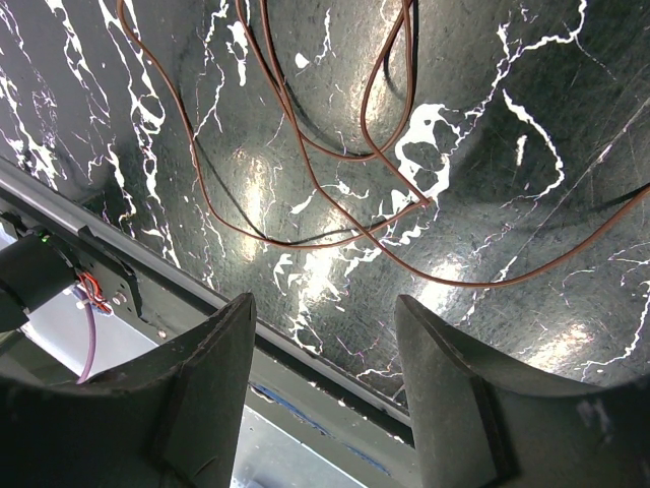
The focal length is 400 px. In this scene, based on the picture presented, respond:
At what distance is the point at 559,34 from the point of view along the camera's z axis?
0.377 feet

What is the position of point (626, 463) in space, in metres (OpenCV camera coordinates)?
(0.029, 0.021, 0.039)

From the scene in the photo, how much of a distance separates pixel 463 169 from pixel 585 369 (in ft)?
0.368

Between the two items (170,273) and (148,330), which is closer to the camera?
(170,273)

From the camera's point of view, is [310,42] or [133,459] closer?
[133,459]

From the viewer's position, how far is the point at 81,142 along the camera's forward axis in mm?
279

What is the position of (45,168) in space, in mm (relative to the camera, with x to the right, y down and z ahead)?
(-239, -67, 331)

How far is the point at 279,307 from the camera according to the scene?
0.278 meters

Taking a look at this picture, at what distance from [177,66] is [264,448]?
43.6 centimetres

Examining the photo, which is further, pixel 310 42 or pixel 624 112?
pixel 310 42

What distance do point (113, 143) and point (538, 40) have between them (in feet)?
0.821

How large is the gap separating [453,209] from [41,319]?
0.743m

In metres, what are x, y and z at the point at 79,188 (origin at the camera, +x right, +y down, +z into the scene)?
(-0.204, -0.049, 0.322)

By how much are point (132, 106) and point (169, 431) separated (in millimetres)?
214

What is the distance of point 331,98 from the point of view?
16.3 centimetres

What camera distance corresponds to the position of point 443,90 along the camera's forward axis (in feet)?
0.460

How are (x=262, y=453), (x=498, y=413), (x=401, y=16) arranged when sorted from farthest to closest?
1. (x=262, y=453)
2. (x=401, y=16)
3. (x=498, y=413)

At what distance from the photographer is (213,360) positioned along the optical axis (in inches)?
3.69

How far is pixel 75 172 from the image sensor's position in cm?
30.9

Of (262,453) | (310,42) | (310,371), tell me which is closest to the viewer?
(310,42)

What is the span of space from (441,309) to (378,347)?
0.061 metres

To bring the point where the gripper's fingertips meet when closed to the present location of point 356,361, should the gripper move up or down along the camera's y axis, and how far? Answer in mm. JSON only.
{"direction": "down", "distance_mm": 58}

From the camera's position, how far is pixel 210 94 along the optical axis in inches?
7.63

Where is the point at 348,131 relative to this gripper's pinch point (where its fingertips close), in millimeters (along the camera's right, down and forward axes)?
(10, -69, 19)

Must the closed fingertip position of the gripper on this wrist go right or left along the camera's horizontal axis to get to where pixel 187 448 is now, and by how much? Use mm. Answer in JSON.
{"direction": "left", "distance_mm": 26}

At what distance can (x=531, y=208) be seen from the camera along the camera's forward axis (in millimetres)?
150

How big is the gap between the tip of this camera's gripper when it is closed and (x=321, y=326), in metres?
0.122
